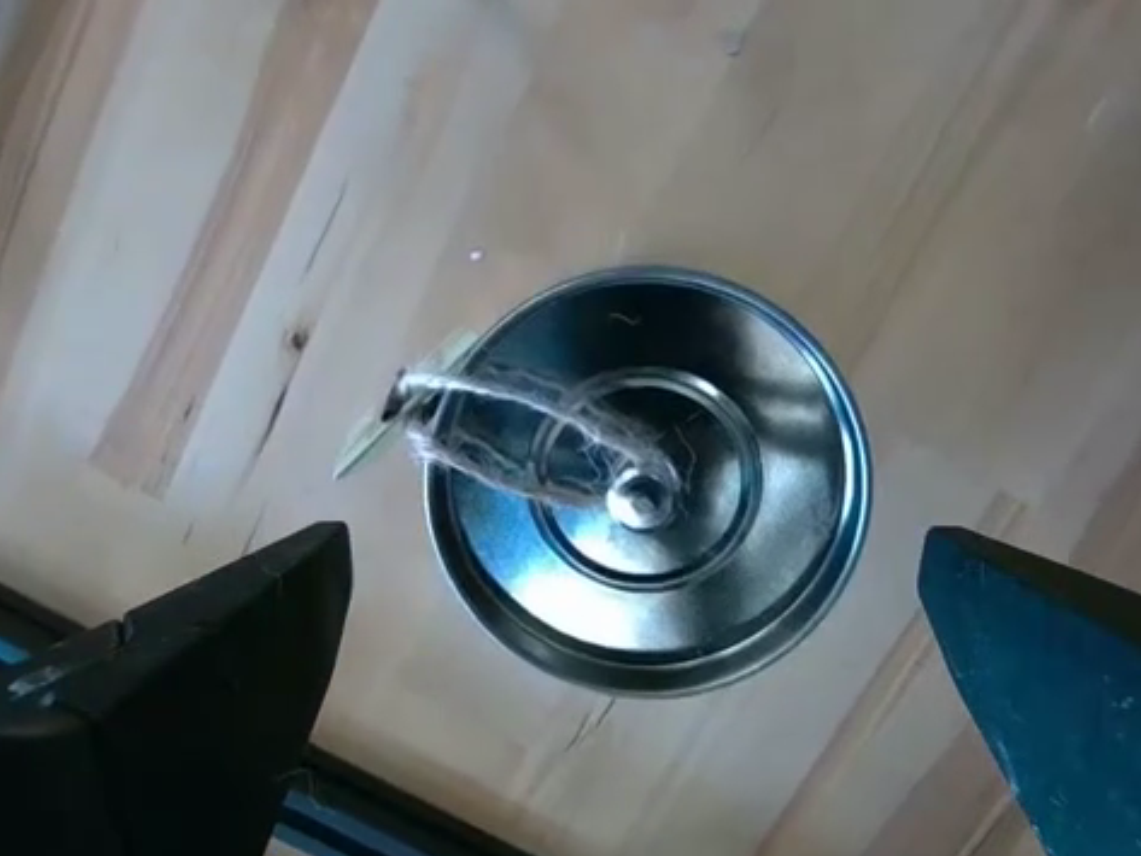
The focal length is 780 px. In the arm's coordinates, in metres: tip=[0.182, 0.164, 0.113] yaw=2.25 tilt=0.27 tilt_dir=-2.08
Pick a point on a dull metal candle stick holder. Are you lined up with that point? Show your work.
Dull metal candle stick holder: at (640, 505)
Going straight down, the gripper lands at: (646, 540)
Offset right in the picture ≈ -0.001 m
Offset up in the picture ≈ 0.006 m
Picture right, in the arm's axes = (cos(yaw), sin(yaw)) = (cos(2.25), sin(2.25)) = (-0.628, 0.778)
Picture up, in the arm's axes = (-sin(yaw), cos(yaw)) = (-0.778, -0.628)
Move = offset right * picture right + offset up * picture up = -0.001 * (-0.628, 0.778) + 0.006 * (-0.778, -0.628) = (-0.004, -0.005) m
New position = tip + move = (0.182, 0.164) + (-0.004, -0.005) = (0.178, 0.159) m
Length of the move = sqrt((-0.004)^2 + (-0.005)^2) = 0.006 m
Lined up (within 0.02 m)? 0.006 < 0.02, so yes
